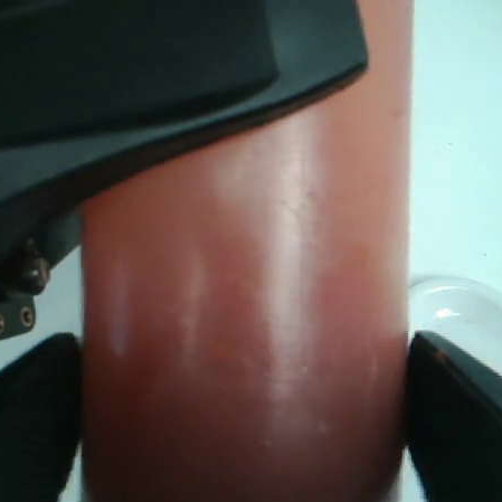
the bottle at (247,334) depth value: 8.0 centimetres
